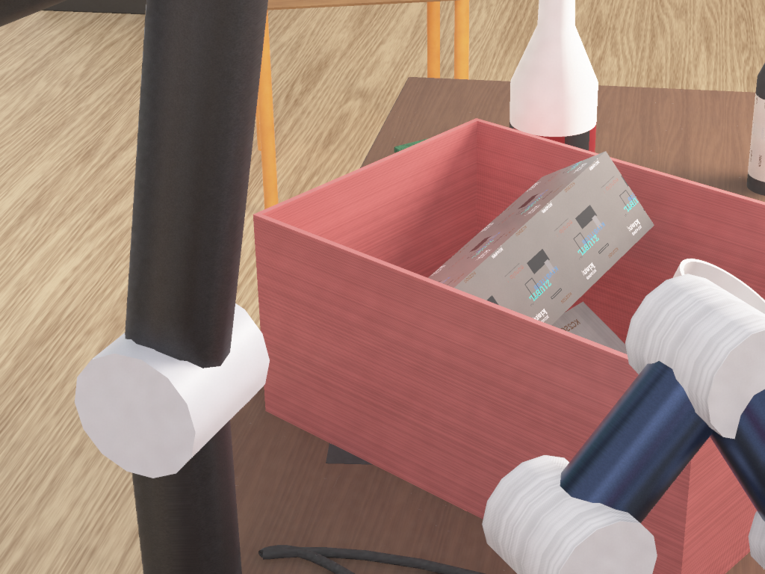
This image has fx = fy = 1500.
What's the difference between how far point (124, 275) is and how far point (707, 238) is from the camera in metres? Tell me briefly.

Looks like 1.63 metres.

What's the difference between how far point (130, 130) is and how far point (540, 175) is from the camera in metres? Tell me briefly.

Looks like 2.20 metres.

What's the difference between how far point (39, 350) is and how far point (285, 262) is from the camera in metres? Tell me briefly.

Looks like 1.43 metres.

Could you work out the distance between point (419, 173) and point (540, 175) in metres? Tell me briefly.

Best guess: 0.10 metres.

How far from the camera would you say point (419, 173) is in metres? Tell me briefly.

Looks like 1.24 metres.

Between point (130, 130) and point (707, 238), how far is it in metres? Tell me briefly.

Around 2.46 metres, point to point.

